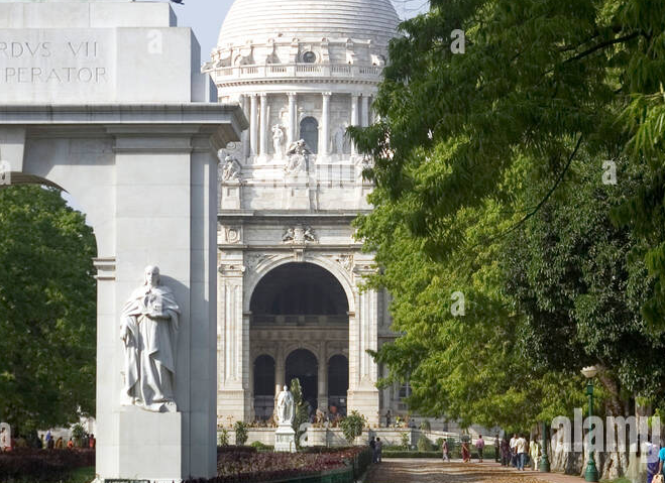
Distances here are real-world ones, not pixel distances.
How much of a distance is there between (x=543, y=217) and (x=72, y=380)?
23.8 m

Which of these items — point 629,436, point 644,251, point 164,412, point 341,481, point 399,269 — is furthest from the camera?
point 399,269

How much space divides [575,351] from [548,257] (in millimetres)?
4104

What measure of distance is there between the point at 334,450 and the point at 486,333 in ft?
21.2

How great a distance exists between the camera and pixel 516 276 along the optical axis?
143ft

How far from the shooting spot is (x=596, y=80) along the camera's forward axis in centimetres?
2201

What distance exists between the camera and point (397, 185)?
2373cm

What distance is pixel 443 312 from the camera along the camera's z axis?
2116 inches

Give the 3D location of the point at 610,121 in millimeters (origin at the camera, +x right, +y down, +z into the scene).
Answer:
(3297, -1427, 20862)

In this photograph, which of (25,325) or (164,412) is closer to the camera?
(164,412)

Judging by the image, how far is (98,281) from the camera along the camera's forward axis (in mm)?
31407

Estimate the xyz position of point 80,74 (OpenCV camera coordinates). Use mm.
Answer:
(-4495, -2984, 31142)

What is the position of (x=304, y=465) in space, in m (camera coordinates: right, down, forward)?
(-0.59, 4.65, 36.43)

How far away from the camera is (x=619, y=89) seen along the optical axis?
2341 centimetres

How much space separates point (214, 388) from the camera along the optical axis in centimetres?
3183

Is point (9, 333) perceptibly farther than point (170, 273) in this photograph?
Yes

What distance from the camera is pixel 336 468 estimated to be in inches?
1441

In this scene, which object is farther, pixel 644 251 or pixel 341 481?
pixel 341 481

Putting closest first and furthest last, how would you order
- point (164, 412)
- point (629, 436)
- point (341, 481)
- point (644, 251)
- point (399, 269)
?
point (644, 251)
point (164, 412)
point (341, 481)
point (629, 436)
point (399, 269)

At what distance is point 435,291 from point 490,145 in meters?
34.6

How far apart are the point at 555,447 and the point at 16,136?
36528 mm

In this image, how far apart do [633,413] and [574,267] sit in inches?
544

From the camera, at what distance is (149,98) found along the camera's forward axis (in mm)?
30993
